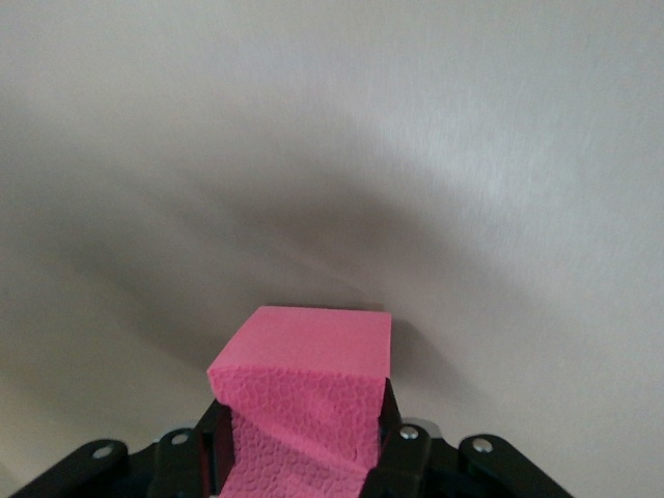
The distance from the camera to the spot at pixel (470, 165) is seventeen centimetres.
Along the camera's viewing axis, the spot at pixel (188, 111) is nineteen centimetres out.
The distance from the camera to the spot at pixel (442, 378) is nineteen centimetres.
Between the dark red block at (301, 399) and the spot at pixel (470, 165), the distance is twelve centimetres.
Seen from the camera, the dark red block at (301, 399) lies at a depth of thirteen centimetres.
